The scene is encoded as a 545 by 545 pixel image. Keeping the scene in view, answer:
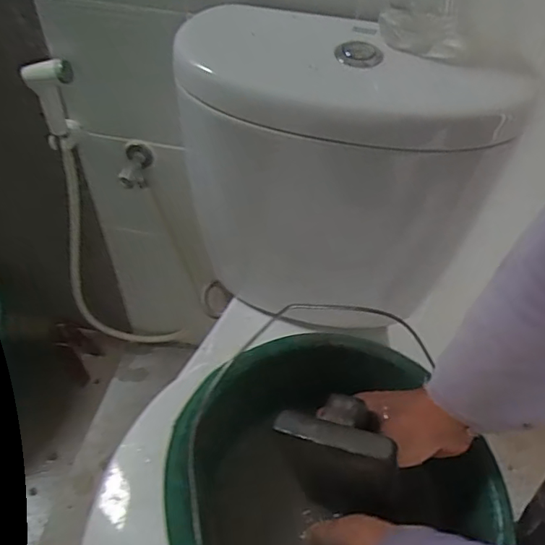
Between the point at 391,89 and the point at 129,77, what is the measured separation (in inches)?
13.70

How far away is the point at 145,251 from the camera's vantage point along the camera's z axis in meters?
0.92

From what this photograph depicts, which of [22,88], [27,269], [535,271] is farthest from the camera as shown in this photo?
[27,269]

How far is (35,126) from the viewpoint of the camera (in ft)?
2.41

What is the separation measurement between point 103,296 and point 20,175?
299mm

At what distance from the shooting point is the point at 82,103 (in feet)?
2.31

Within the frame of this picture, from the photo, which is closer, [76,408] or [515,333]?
[515,333]

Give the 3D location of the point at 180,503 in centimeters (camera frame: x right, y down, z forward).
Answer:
(-6.8, 17.1, 39.2)

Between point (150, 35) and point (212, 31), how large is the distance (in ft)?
0.38

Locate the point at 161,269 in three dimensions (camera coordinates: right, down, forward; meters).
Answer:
(-0.200, -0.006, 0.956)

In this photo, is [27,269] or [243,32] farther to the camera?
[27,269]

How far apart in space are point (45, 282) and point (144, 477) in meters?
0.53

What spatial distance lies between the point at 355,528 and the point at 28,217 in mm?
711

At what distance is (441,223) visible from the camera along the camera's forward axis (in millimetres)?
685

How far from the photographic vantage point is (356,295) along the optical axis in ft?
2.45

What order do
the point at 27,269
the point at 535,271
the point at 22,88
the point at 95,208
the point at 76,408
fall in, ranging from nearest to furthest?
the point at 535,271
the point at 22,88
the point at 95,208
the point at 27,269
the point at 76,408

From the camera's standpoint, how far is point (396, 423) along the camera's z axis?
0.42 meters

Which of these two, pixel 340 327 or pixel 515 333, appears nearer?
pixel 515 333

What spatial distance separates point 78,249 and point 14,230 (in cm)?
10.4

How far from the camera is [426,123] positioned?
1.624 ft

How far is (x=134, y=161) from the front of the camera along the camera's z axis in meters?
0.75

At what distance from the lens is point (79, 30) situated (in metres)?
0.61

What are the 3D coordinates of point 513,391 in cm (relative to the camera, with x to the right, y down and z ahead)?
(17.1, 8.4, 37.7)
